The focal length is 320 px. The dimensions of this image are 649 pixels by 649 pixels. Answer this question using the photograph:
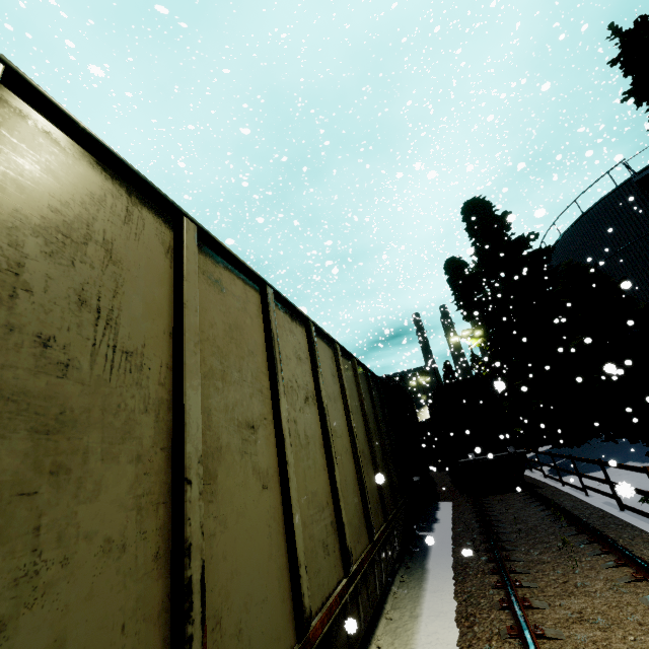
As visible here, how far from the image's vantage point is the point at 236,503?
6.73 feet

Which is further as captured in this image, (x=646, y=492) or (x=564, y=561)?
(x=646, y=492)

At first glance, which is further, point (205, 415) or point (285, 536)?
point (285, 536)

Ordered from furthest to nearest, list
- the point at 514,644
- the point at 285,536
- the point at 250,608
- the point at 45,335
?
the point at 514,644, the point at 285,536, the point at 250,608, the point at 45,335

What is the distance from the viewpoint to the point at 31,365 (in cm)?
120

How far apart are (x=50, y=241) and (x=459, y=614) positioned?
7200 millimetres

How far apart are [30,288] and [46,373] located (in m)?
0.34

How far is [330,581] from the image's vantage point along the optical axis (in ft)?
9.65

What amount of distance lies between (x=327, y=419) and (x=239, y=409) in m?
1.69

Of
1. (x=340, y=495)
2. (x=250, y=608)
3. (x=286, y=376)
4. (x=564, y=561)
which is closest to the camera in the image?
(x=250, y=608)

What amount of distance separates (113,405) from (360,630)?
3.90m

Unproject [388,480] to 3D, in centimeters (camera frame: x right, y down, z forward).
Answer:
(129, 313, 652)

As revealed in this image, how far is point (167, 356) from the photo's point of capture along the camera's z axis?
1.85 meters

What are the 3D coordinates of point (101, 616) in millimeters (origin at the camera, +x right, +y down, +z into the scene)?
(-815, 1068, 1188)

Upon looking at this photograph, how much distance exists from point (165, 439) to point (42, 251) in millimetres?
1019

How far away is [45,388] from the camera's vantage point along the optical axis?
4.01 feet

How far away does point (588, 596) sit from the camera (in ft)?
16.3

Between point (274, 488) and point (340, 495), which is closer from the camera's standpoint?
point (274, 488)

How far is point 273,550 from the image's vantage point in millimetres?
2273

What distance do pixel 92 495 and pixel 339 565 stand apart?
110 inches

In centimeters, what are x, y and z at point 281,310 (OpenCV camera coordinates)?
(-49, -15, 367)

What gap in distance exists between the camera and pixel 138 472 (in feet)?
4.87

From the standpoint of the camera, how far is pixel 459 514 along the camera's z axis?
1168 centimetres
